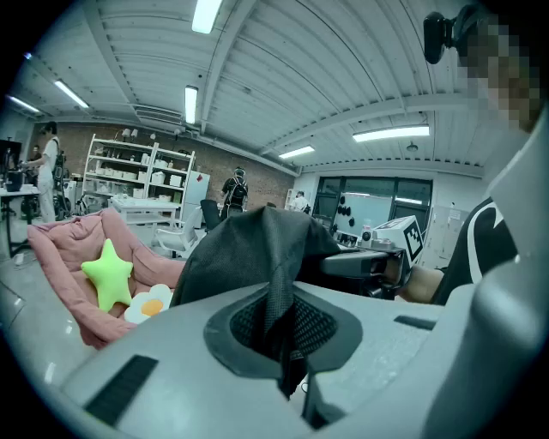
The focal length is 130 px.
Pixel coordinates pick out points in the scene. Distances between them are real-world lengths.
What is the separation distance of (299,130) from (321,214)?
2.907 meters

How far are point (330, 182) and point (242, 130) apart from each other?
331.4cm

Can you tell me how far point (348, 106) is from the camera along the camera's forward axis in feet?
5.142

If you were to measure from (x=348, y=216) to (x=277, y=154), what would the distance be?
3.128 metres

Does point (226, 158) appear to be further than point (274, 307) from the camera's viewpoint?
Yes

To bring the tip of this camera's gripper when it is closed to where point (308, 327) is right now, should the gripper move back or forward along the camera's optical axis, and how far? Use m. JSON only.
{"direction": "back", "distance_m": 0.036}

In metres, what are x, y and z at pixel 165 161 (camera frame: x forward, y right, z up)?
(2.751, -3.012, 1.578)

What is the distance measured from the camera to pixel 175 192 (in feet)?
9.881

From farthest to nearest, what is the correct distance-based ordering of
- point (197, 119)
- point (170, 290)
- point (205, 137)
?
point (205, 137) → point (197, 119) → point (170, 290)

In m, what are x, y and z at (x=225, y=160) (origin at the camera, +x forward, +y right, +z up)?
(3.888, -1.669, 1.918)

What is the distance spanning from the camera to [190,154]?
2.929 m

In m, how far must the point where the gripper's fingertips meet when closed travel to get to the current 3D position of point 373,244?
0.163

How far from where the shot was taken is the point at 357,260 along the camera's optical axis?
13.9 cm

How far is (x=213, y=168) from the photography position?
3719 millimetres

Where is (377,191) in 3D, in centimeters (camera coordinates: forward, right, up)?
(312.7, 288.0, 78.7)

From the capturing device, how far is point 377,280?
0.142 metres

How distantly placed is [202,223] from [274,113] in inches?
138.70

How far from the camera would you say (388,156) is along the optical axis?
2.435m

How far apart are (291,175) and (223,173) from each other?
2.809 meters

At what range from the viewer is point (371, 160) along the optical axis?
2.934m

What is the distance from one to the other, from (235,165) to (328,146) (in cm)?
296.1

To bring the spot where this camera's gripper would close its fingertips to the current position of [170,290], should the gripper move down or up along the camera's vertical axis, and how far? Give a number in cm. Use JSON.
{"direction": "down", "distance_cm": 40.3}

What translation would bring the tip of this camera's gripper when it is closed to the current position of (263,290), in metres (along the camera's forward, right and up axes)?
(-0.017, -0.018, -0.002)

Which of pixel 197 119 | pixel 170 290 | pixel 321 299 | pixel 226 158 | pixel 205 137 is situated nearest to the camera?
pixel 321 299

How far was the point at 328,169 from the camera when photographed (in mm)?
4081

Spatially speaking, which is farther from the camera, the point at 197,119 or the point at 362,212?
the point at 362,212

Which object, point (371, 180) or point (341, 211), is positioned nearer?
point (371, 180)
